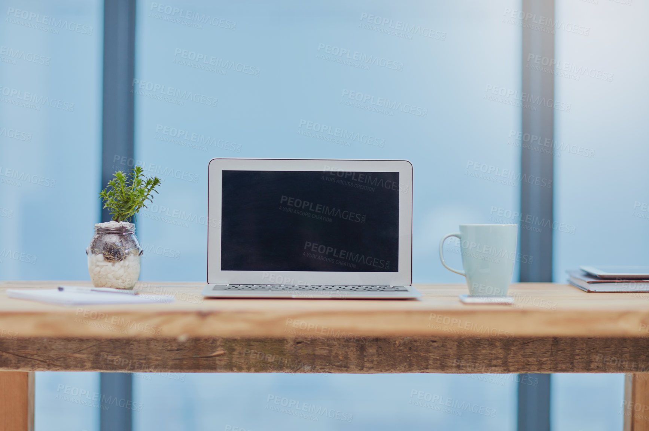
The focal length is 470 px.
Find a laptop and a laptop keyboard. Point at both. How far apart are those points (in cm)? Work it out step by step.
Laptop: at (309, 228), depth ≈ 77.7 cm
Laptop keyboard: at (307, 288), depth ≈ 74.7 cm
Offset in the image plane ≈ 9.4 cm
Depth offset = 77.7 - 74.7 = 3.0 cm
Total distance = sqrt(offset in the image plane^2 + depth offset^2) = sqrt(9.4^2 + 3.0^2) = 9.9 cm
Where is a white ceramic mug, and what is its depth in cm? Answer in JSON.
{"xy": [485, 257], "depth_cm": 72.1}
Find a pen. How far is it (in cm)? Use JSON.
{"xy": [93, 290], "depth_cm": 68.2}
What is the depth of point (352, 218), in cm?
78.1
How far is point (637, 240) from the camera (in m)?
1.032
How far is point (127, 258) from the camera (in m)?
0.782
